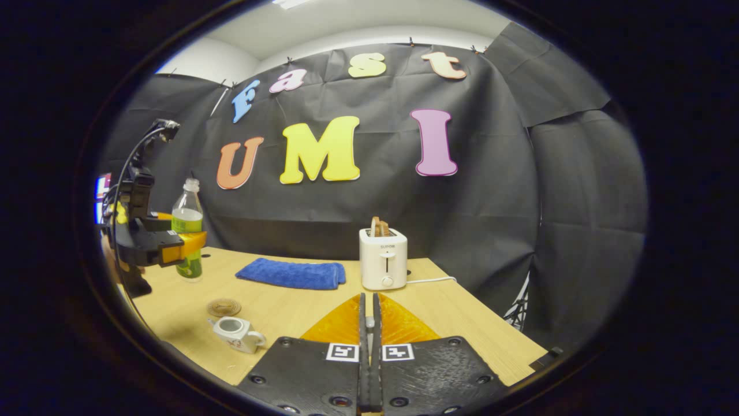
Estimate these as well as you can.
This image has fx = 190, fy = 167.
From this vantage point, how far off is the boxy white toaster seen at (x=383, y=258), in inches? 19.5in from the camera.
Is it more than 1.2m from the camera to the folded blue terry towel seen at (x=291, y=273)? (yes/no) no
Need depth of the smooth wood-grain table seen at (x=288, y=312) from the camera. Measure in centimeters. Roughly 37.0cm.
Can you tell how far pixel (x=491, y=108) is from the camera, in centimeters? The depth is 54.2cm.
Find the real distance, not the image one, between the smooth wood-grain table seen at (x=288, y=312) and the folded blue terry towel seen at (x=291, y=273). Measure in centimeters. It's about 23.9cm.
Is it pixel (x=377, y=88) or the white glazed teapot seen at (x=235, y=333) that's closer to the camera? Going with the white glazed teapot seen at (x=235, y=333).
